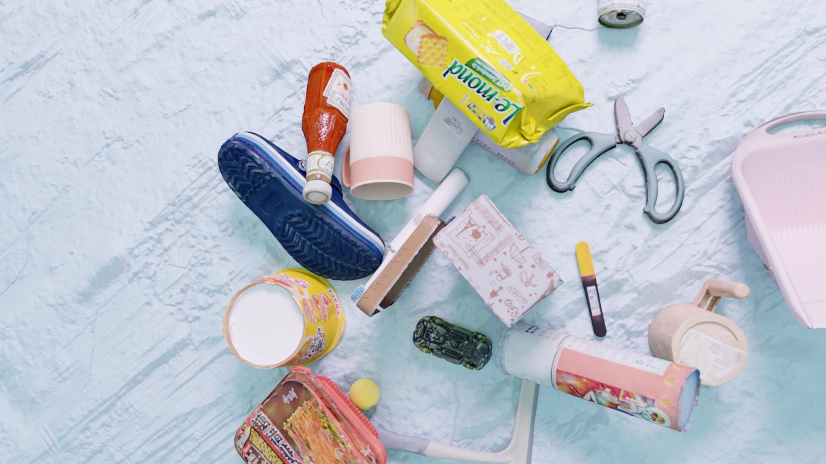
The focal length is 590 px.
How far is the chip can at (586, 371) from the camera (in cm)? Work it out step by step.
Opposite edges: (498, 344), (697, 402)
Actual span parallel to the image plane: about 23.5 cm
Span in the image = sqrt((697 - 498)^2 + (402 - 344)^2) = 207 px
Depth = focal length * actual span / span in the image = 590 * 23.5 / 207 = 67.0 cm
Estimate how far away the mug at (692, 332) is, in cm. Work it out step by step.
Opposite edges: (709, 278), (709, 385)
Actual span parallel to the image plane: about 12.4 cm
Span in the image = 385 - 278 = 107 px
Depth = focal length * actual span / span in the image = 590 * 12.4 / 107 = 68.4 cm
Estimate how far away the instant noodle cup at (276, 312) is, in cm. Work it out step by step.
Opposite edges: (223, 318), (345, 318)
Actual span parallel to the image plane: about 15.9 cm
Span in the image = 345 - 223 = 122 px
Depth = focal length * actual span / span in the image = 590 * 15.9 / 122 = 76.9 cm
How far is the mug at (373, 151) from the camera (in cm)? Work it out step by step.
Opposite edges: (378, 102), (378, 200)
Actual span parallel to the image plane: about 12.8 cm
Span in the image = 200 - 102 = 98 px
Depth = focal length * actual span / span in the image = 590 * 12.8 / 98 = 77.1 cm
